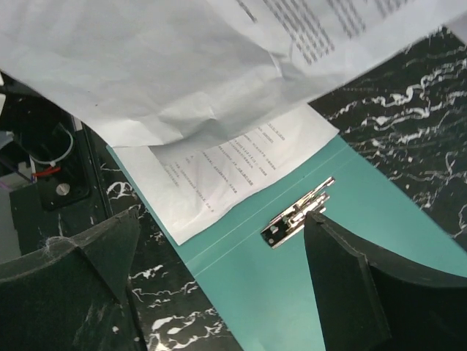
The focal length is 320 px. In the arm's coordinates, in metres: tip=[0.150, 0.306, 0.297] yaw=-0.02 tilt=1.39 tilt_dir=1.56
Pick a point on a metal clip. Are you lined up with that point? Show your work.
Metal clip: at (297, 213)
Where the gripper would land if lowered vertically: (236, 306)
Gap right in the image ≈ 0.087 m
Gap up in the image ≈ 0.121 m
Image right, in the arm's axes = (cos(yaw), sin(yaw)) = (cos(-0.02), sin(-0.02)) = (1.000, -0.020)
Image up, in the arm's axes = (-sin(yaw), cos(yaw)) = (0.020, 1.000)
Move = gap right × image right + gap up × image up = 0.087 × (1.000, -0.020) + 0.121 × (0.020, 1.000) = (0.089, 0.119) m
Goal = tip + move = (0.150, 0.306) + (0.089, 0.119) = (0.239, 0.425) m
Length of the move = √(0.089² + 0.119²) = 0.149 m
Lined up (within 0.02 m)? 0.149 ≥ 0.02, so no
